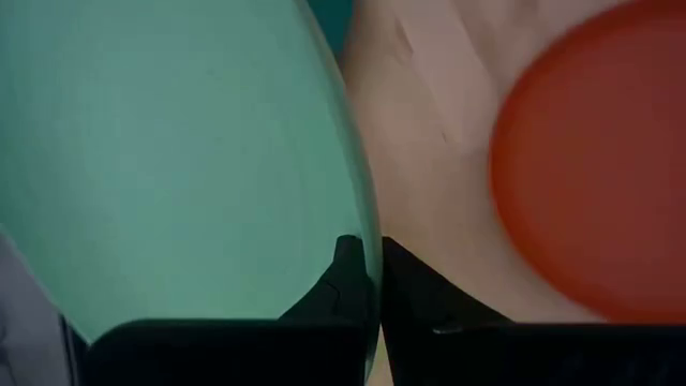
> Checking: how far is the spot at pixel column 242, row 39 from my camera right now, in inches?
approx. 4.5 in
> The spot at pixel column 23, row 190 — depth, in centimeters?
approx. 17.2 cm
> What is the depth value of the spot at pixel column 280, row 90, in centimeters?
approx. 11.5 cm
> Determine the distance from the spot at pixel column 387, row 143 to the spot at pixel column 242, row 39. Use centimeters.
approx. 18.7 cm
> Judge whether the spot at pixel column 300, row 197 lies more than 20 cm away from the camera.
no
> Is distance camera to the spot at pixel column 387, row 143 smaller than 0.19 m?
no
